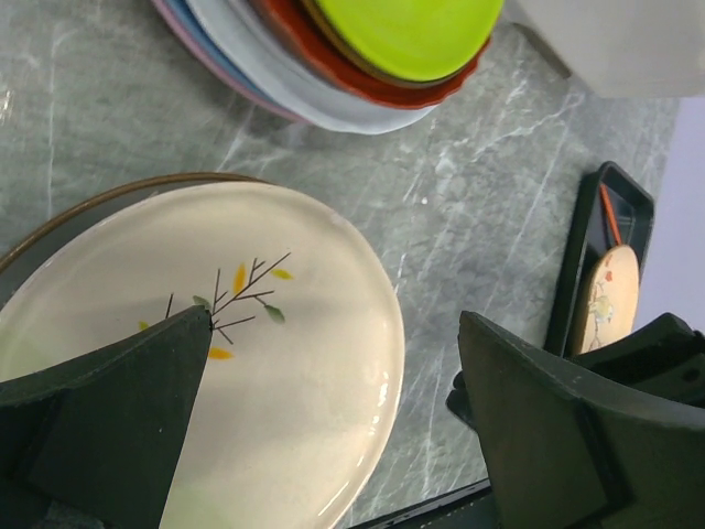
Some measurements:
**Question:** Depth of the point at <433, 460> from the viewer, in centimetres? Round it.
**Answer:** 39

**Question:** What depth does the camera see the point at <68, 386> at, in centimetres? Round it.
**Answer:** 8

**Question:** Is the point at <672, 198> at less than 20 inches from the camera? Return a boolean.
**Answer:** false

